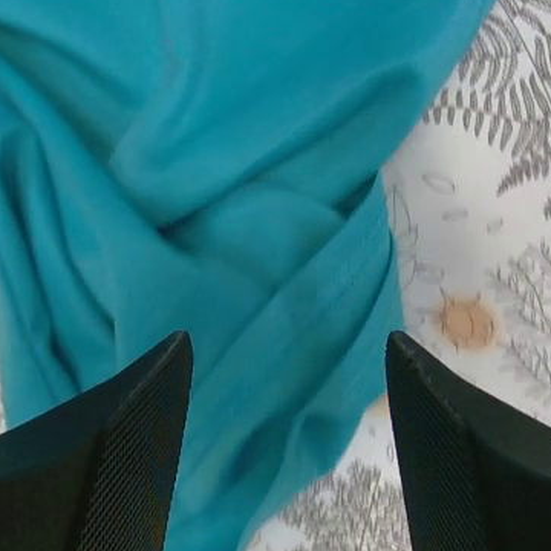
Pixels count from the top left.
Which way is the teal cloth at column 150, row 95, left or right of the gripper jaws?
Left, no doubt.
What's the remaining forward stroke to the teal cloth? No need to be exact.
0.12 meters or so.
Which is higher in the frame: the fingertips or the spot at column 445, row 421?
The fingertips are higher in the frame.
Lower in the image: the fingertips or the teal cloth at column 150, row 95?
In the image, the fingertips appear lower than the teal cloth at column 150, row 95.
